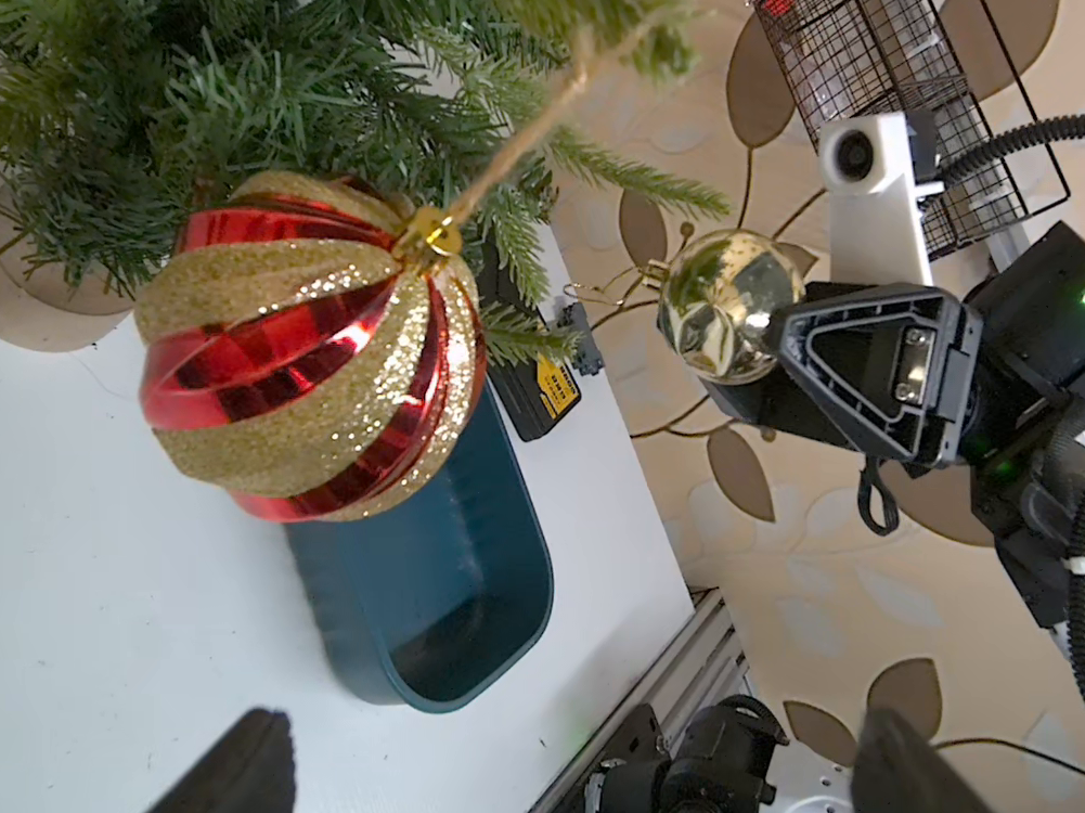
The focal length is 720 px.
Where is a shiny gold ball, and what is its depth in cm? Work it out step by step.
Position in the image: (733, 276)
Endpoints: (698, 375), (754, 233)
Size in pixels = √((754 - 698)² + (375 - 233)²) = 153 px
True size ≈ 5.8 cm
Distance = focal length · true size / size in pixels = 720 · 5.8 / 153 = 27.3 cm
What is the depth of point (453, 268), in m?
0.161
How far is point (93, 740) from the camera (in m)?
0.335
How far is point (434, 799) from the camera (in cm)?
46.2
